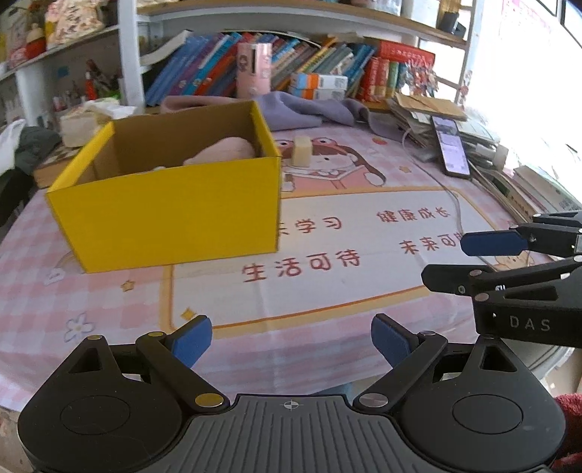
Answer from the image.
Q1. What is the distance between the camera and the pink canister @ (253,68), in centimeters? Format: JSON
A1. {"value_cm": 57.6}

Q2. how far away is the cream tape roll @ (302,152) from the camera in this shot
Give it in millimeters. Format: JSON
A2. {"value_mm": 464}

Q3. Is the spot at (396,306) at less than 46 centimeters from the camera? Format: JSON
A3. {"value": true}

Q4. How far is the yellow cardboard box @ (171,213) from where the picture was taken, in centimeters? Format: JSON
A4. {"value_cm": 25.0}

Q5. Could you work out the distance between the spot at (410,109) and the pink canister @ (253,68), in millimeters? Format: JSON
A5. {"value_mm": 385}

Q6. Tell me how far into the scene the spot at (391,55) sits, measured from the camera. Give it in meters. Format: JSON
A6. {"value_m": 0.698}

